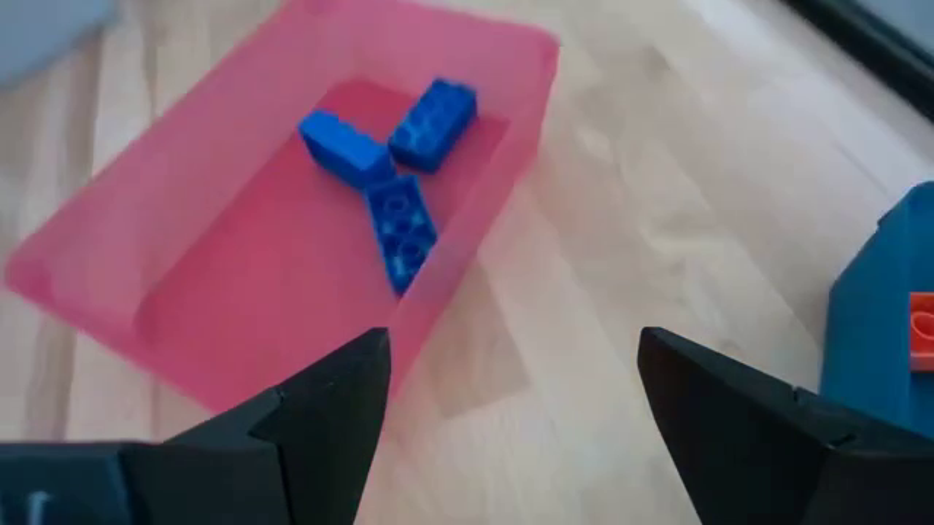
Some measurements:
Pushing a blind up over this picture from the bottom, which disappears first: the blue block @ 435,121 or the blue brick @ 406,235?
The blue brick.
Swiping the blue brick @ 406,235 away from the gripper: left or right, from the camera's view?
Left.
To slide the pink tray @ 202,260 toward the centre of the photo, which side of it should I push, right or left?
Left.
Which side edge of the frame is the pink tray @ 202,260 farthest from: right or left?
Right.
